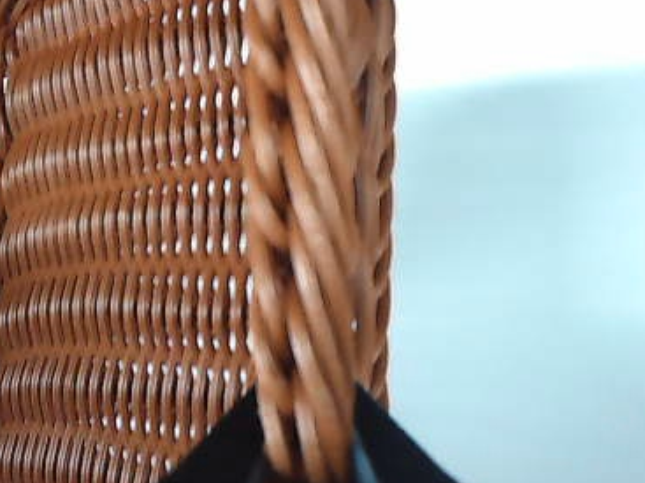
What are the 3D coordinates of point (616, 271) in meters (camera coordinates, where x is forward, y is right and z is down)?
(0.351, 0.129, 0.013)

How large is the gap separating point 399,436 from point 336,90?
4.8 cm

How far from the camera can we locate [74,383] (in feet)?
0.728

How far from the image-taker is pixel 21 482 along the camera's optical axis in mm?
230

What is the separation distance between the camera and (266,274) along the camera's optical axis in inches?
4.26

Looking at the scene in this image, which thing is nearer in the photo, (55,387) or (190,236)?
(190,236)

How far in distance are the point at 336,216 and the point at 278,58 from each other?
2.4 cm

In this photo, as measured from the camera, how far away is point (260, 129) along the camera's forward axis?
111 mm

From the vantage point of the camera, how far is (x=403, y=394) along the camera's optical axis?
0.364 meters

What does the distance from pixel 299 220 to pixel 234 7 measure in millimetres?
116

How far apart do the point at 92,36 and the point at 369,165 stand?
13.2 cm

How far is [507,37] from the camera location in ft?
1.429

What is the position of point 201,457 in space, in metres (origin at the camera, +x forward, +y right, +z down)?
(0.099, -0.015, 0.027)

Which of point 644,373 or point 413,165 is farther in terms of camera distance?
point 413,165

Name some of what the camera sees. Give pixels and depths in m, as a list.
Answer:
- basket (81, 229): 0.228 m

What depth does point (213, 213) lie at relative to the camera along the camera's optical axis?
7.87 inches

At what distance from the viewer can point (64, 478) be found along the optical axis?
21.9 centimetres

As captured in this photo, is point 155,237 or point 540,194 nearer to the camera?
point 155,237
